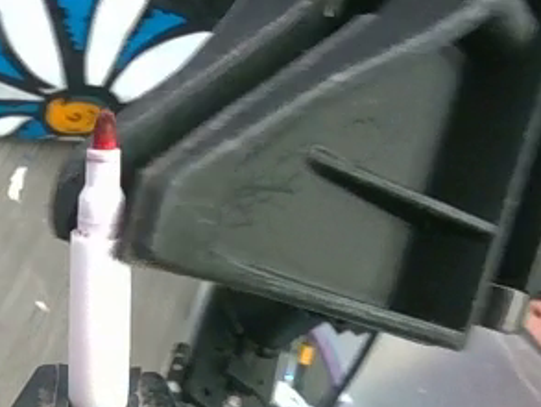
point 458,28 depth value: 0.15 meters
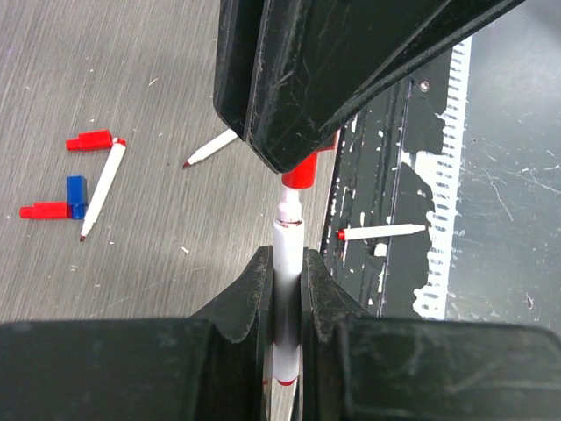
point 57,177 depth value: 0.31 meters
